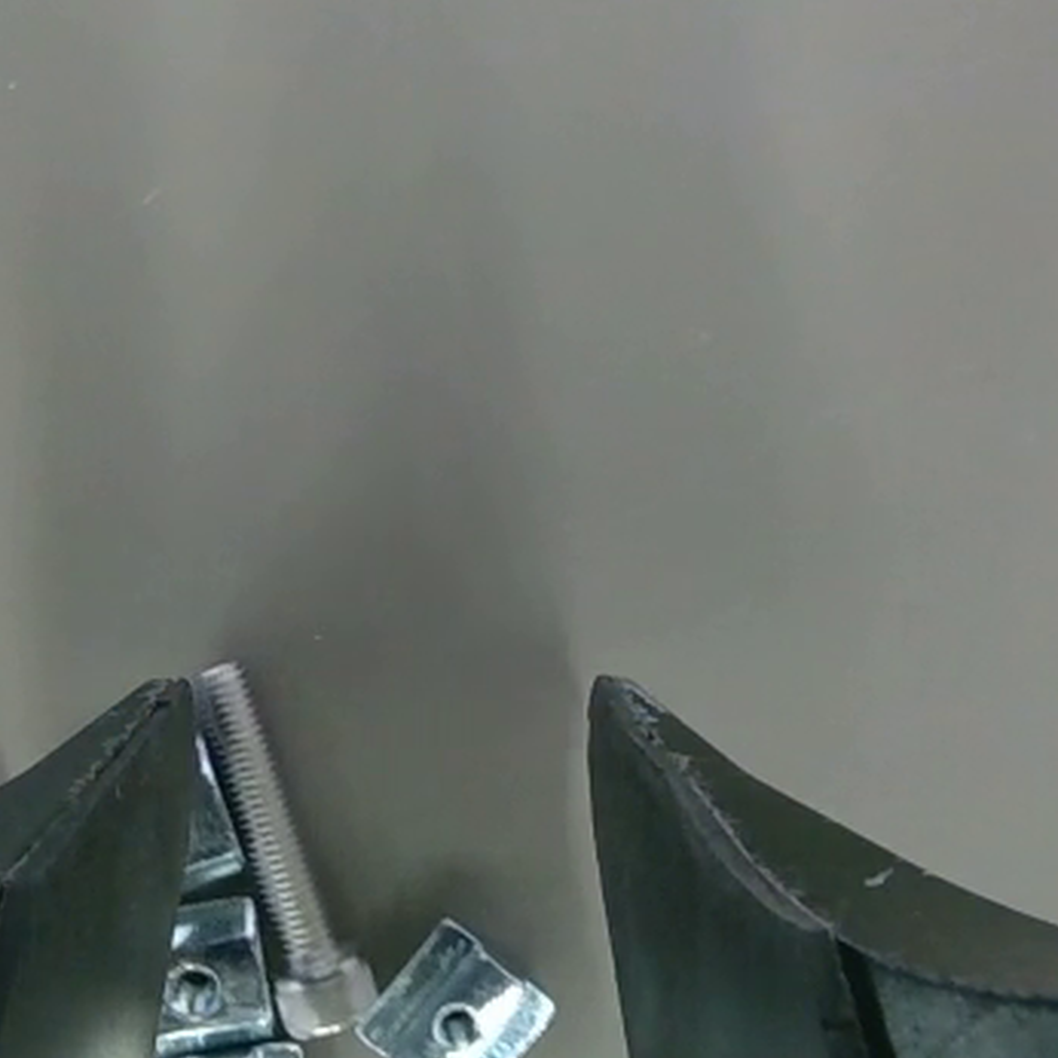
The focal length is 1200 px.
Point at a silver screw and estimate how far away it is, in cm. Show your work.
Pixel: (325, 989)
Endpoints: (237, 666), (335, 1029)
Apparent span = √((335 − 237)² + (1029 − 666)²) = 376 px
Actual span ≈ 5.0 cm
Distance from the camera = focal length × actual span / apparent span = 1200 × 5.0 / 376 = 16.0 cm
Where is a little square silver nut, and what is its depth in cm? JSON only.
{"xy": [457, 1019], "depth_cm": 15.6}
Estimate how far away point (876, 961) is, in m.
0.065
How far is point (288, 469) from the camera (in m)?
0.159
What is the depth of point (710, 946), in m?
0.091
